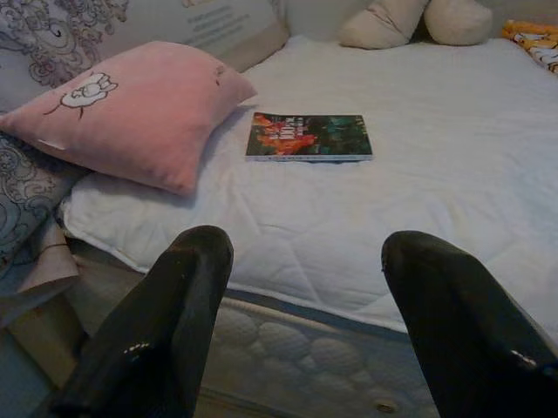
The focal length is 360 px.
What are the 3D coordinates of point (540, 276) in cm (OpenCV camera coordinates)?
(26.9, 7.1, 37.2)

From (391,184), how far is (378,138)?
0.496 feet

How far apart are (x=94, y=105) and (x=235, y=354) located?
38.4 centimetres

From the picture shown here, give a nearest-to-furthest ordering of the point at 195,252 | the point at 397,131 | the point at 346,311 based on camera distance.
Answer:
the point at 195,252, the point at 346,311, the point at 397,131

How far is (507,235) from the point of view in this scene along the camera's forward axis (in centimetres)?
40.9

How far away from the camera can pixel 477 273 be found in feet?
0.23

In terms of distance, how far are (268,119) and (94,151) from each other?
0.958 feet

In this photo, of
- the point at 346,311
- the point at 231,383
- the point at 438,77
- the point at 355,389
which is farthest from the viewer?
the point at 438,77

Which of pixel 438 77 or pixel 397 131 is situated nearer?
pixel 397 131

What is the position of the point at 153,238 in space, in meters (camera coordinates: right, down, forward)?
(-0.169, 0.038, 0.463)

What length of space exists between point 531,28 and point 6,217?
1.51 meters

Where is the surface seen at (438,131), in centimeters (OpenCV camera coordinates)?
(27.8, -13.9, 63.4)

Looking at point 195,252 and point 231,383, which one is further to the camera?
point 231,383

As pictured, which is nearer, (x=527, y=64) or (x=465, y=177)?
(x=465, y=177)

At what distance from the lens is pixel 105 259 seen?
49.5 centimetres

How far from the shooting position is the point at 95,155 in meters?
0.47

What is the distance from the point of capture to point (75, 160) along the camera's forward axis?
0.48m

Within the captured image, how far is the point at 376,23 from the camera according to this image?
1.16m

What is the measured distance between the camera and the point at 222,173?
525 mm

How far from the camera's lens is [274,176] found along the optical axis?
0.52 meters

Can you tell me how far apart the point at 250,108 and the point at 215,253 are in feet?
2.27

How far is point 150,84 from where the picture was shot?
51.0 centimetres

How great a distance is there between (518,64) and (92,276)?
107.8 cm
